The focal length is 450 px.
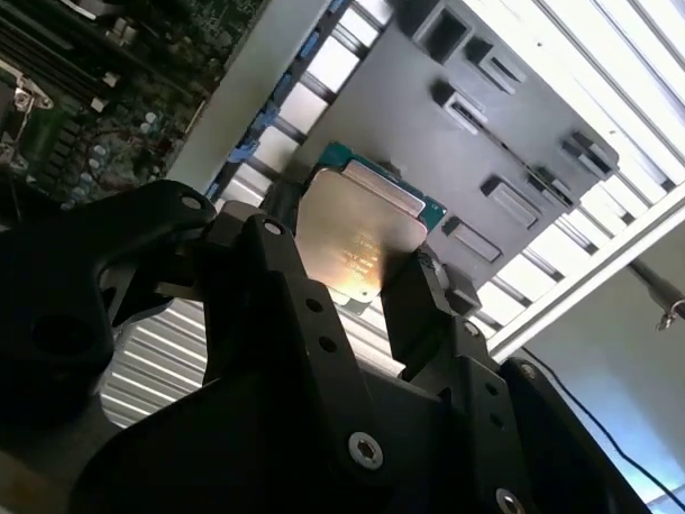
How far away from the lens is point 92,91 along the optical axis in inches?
11.71

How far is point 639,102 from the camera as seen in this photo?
0.350m

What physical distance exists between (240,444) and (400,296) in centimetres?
9.0

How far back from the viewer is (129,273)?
87 millimetres

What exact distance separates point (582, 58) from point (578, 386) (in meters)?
1.777

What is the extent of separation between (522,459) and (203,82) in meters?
0.306

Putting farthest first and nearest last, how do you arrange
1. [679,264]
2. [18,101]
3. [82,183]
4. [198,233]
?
[679,264], [82,183], [18,101], [198,233]

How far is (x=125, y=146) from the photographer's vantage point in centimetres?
32.6

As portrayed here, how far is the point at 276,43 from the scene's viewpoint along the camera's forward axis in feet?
0.518

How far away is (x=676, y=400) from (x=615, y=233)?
193.4 centimetres

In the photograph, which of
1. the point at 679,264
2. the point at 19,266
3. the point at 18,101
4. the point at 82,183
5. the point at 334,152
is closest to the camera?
the point at 19,266

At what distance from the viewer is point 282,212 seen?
12.6 centimetres

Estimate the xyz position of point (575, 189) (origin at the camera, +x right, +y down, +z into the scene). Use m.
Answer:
(0.197, -0.058, 0.376)

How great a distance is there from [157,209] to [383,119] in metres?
0.272

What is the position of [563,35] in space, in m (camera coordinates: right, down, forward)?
(0.161, -0.162, 0.322)

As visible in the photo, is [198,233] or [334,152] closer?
[198,233]

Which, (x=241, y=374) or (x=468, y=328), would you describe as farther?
(x=468, y=328)

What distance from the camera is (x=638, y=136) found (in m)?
0.365

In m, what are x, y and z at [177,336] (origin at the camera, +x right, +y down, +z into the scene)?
(-0.170, 0.082, 0.456)

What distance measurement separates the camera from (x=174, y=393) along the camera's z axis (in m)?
0.503

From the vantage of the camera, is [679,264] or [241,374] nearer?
[241,374]

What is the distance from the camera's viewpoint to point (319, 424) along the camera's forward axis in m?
0.063

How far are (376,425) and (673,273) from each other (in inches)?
68.68
